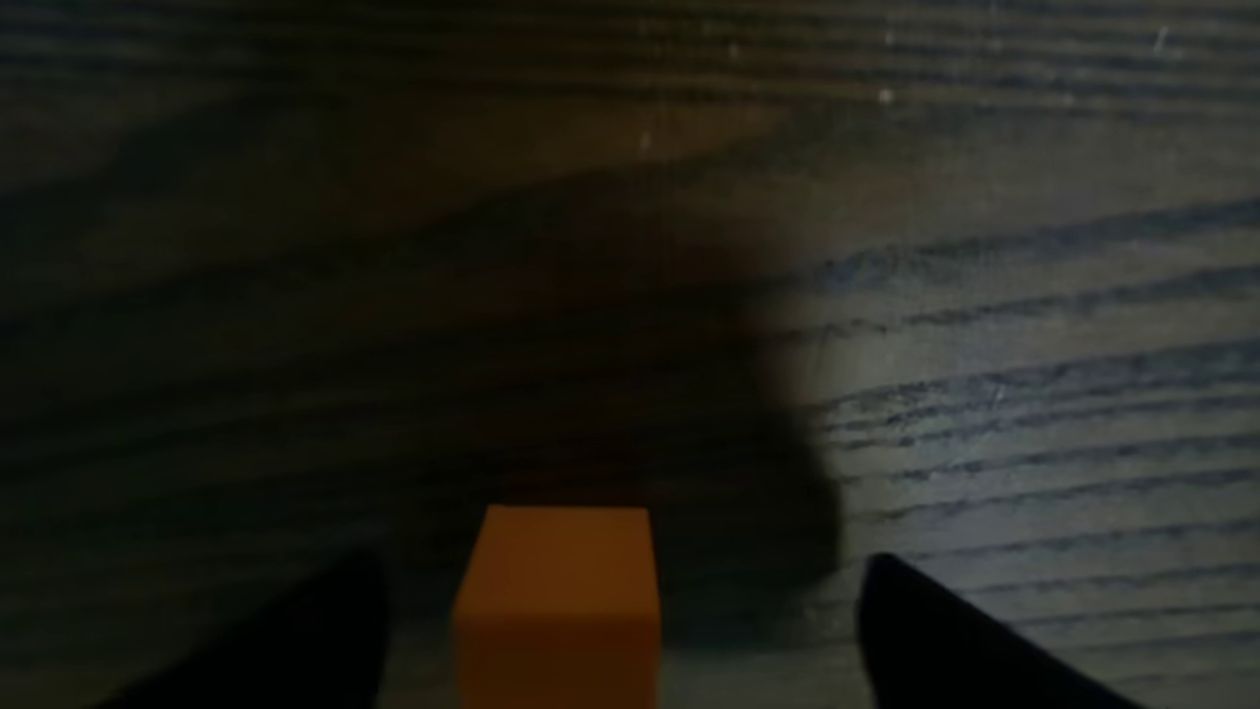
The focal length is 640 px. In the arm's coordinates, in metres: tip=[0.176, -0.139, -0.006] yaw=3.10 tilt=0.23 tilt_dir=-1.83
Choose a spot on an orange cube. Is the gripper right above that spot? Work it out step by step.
Orange cube: pixel (556, 595)
Spot straight below the gripper: (619, 591)
Error right in the image ≈ -0.008 m
Error up in the image ≈ 0.012 m
Image right, in the arm's axes = (cos(yaw), sin(yaw)) = (cos(3.10), sin(3.10)) = (-0.999, 0.042)
Image up, in the arm's axes = (-sin(yaw), cos(yaw)) = (-0.042, -0.999)
Move = error right × image right + error up × image up = -0.008 × (-0.999, 0.042) + 0.012 × (-0.042, -0.999) = (0.007, -0.012) m
Goal = tip + move = (0.176, -0.139) + (0.007, -0.012) = (0.183, -0.151) m
Distance to move = √(0.007² + (-0.012)²) = 0.014 m
Lined up (within 0.02 m)? 0.014 < 0.02, so yes
